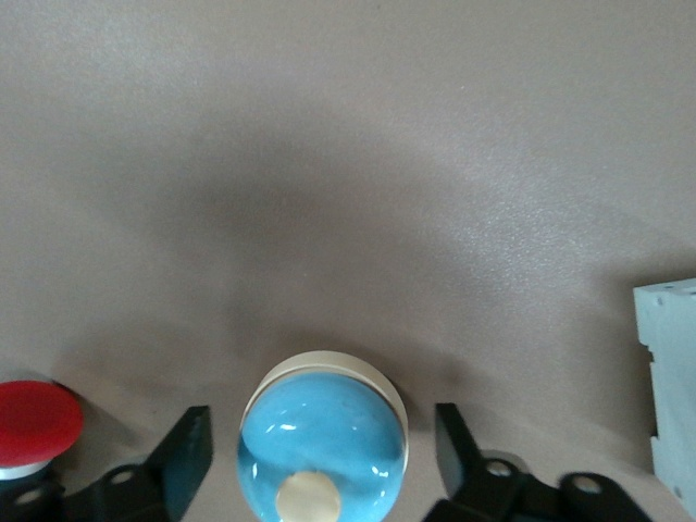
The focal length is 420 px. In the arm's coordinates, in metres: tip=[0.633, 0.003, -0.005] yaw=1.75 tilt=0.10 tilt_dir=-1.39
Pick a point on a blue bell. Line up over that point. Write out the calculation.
Blue bell: at (323, 446)
Going straight down, the gripper lands at: (322, 415)
Gap right in the image ≈ 0.006 m
Gap up in the image ≈ 0.006 m, after correcting for the viewing angle (in raw pixels, the point is below the landing spot)
Image right, in the arm's axes = (cos(yaw), sin(yaw)) = (cos(1.75), sin(1.75)) = (-0.178, 0.984)
Image up, in the arm's axes = (-sin(yaw), cos(yaw)) = (-0.984, -0.178)
Move = gap right × image right + gap up × image up = 0.006 × (-0.178, 0.984) + 0.006 × (-0.984, -0.178) = (-0.007, 0.005) m
Target = tip + move = (0.633, 0.003) + (-0.007, 0.005) = (0.626, 0.008) m
Length of the move = √((-0.007)² + 0.005²) = 0.009 m
Lined up before the move (within 0.02 m)? 0.009 < 0.02, so yes
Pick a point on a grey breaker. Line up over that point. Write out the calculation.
Grey breaker: at (669, 381)
Going straight down, the gripper lands at: (322, 415)
Gap right in the image ≈ 0.116 m
Gap up in the image ≈ 0.024 m
Image right, in the arm's axes = (cos(yaw), sin(yaw)) = (cos(1.75), sin(1.75)) = (-0.178, 0.984)
Image up, in the arm's axes = (-sin(yaw), cos(yaw)) = (-0.984, -0.178)
Move = gap right × image right + gap up × image up = 0.116 × (-0.178, 0.984) + 0.024 × (-0.984, -0.178) = (-0.044, 0.110) m
Target = tip + move = (0.633, 0.003) + (-0.044, 0.110) = (0.589, 0.113) m
Length of the move = √((-0.044)² + 0.110²) = 0.118 m
Lined up before the move (within 0.02 m)? 0.118 ≥ 0.02, so no
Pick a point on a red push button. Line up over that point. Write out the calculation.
Red push button: at (33, 425)
Going straight down, the gripper lands at: (322, 415)
Gap right in the image ≈ -0.102 m
Gap up in the image ≈ 0.003 m
Image right, in the arm's axes = (cos(yaw), sin(yaw)) = (cos(1.75), sin(1.75)) = (-0.178, 0.984)
Image up, in the arm's axes = (-sin(yaw), cos(yaw)) = (-0.984, -0.178)
Move = gap right × image right + gap up × image up = -0.102 × (-0.178, 0.984) + 0.003 × (-0.984, -0.178) = (0.015, -0.101) m
Target = tip + move = (0.633, 0.003) + (0.015, -0.101) = (0.648, -0.098) m
Length of the move = √(0.015² + (-0.101)²) = 0.102 m
Lined up before the move (within 0.02 m)? 0.102 ≥ 0.02, so no
